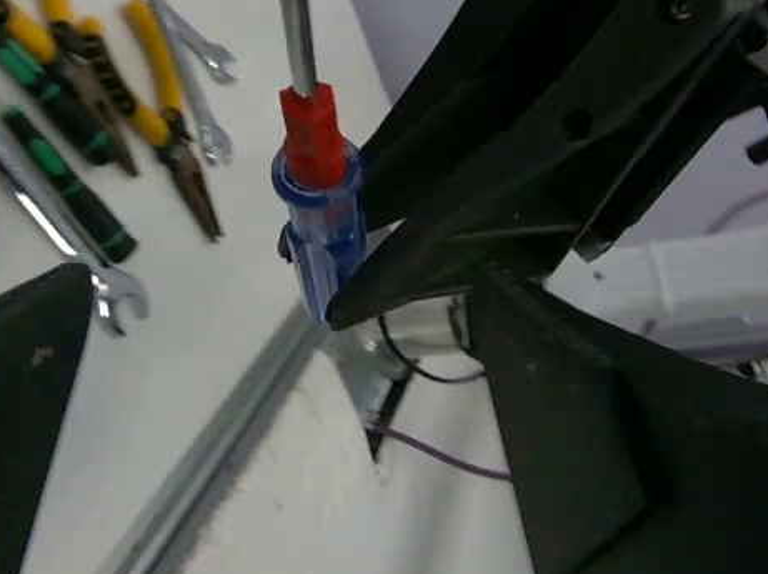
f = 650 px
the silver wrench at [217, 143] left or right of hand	left
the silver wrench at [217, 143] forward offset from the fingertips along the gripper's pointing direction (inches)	9.6
